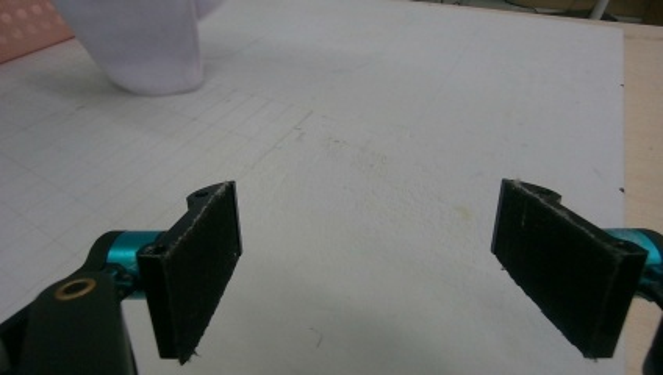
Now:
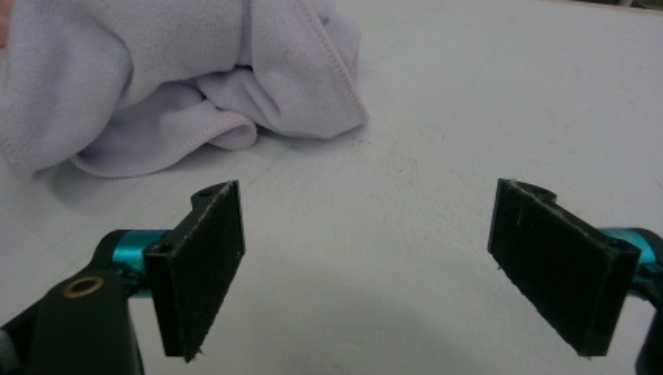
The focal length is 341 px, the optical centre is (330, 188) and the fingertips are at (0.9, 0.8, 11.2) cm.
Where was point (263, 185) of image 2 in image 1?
[247, 181]
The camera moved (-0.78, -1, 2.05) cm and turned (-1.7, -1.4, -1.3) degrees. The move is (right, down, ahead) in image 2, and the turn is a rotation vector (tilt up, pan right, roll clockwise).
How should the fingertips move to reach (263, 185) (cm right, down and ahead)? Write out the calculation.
Match in image 1: (247, 181)
Lens distortion: small
With the camera's turn undone = (247, 181) rotated by (1.7, 1.4, 1.3) degrees = (256, 169)
Shift in y = 169 - 185 = -16 px
Pixels from centre = 169 - 188 = -19 px
Depth = (focal length * move down - pixels from centre * move ahead) / shift = (341 * (-1) - (-19) * 2.05) / (-16) = (-341 - (-38.95)) / (-16) = -302.05 / (-16) = 18.9 cm
Right of the camera = (x - centre x) * depth / focal length = (263 - 330) * 18.9 / 341 = -3.7 cm
Down from the camera = (y - centre y) * depth / focal length = (185 - 188) * 18.9 / 341 = -0.2 cm
From the fingertips = (right, down, depth) - fingertips = (-3.7, -0.2, 18.9) - (0.9, 0.8, 11.2) = (-4.6, -1.0, 7.7) cm
Between the fingers? no
